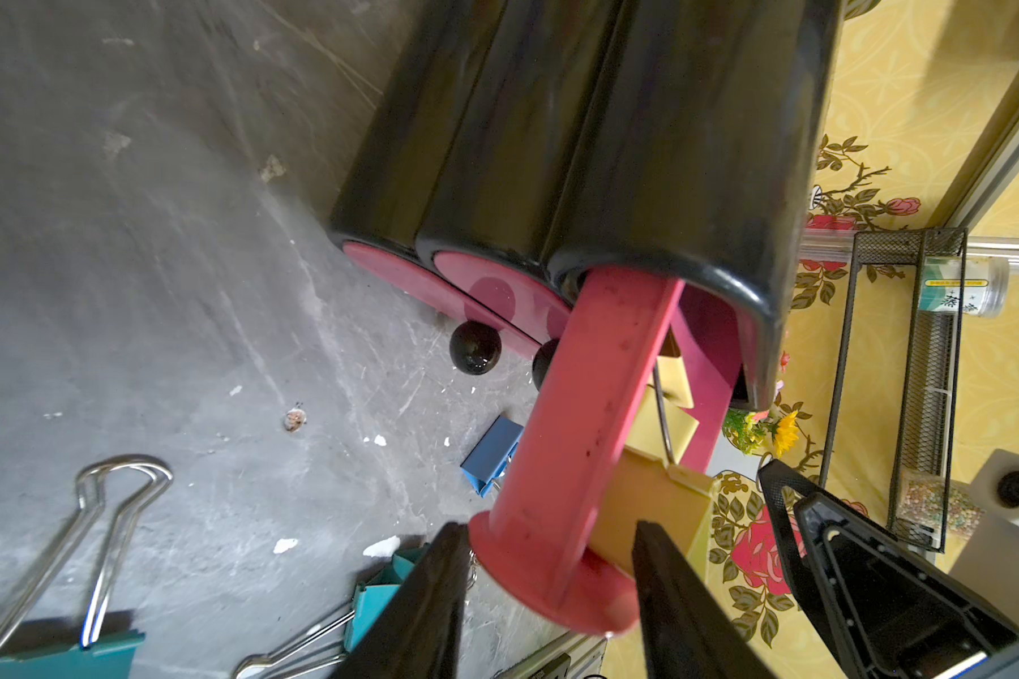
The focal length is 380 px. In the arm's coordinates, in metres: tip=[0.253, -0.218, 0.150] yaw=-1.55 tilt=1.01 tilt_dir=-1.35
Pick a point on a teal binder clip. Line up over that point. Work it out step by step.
Teal binder clip: pixel (99, 658)
Where the gripper would land: (273, 395)
Offset right in the picture: about -0.069 m
Offset up in the picture: about -0.061 m
Picture right, in the arm's axes = (cos(yaw), sin(yaw)) = (cos(-1.55), sin(-1.55)) = (0.021, -1.000)
Picture up, in the arm's axes = (-sin(yaw), cos(yaw)) = (1.000, 0.021)
Move = offset right * picture right + offset up * picture up = -0.069 * (0.021, -1.000) + (-0.061) * (1.000, 0.021) = (-0.062, 0.068) m
Goal = tip + move = (0.253, -0.218) + (-0.062, 0.068) = (0.191, -0.150) m
Length of the move = sqrt((-0.062)^2 + 0.068^2) = 0.092 m
Lined up before moving (within 0.02 m)? 0.092 >= 0.02, so no
